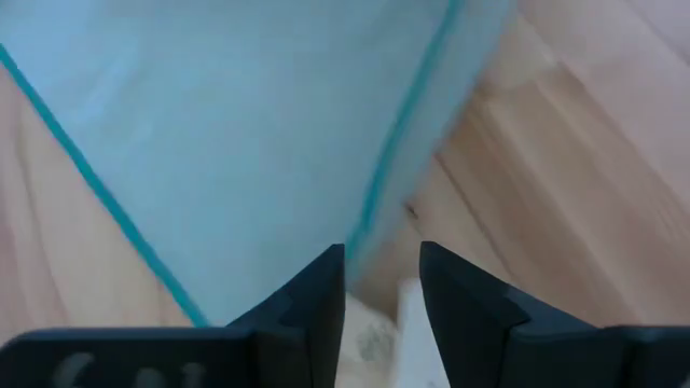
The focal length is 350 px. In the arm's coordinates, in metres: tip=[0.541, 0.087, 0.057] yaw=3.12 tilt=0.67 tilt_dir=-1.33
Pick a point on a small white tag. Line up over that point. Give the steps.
Small white tag: pixel (410, 322)
Where the gripper would land: (395, 273)
Offset right in the image ≈ 0.005 m
Offset up in the image ≈ -0.022 m
Image right, in the arm's axes = (cos(yaw), sin(yaw)) = (cos(3.12), sin(3.12)) = (-1.000, 0.022)
Image up, in the arm's axes = (-sin(yaw), cos(yaw)) = (-0.022, -1.000)
Move = offset right × image right + offset up × image up = 0.005 × (-1.000, 0.022) + (-0.022) × (-0.022, -1.000) = (-0.005, 0.022) m
Target = tip + move = (0.541, 0.087) + (-0.005, 0.022) = (0.536, 0.109) m
Length of the move = √((-0.005)² + 0.022²) = 0.023 m
Already lined up (within 0.02 m)? 0.023 ≥ 0.02, so no
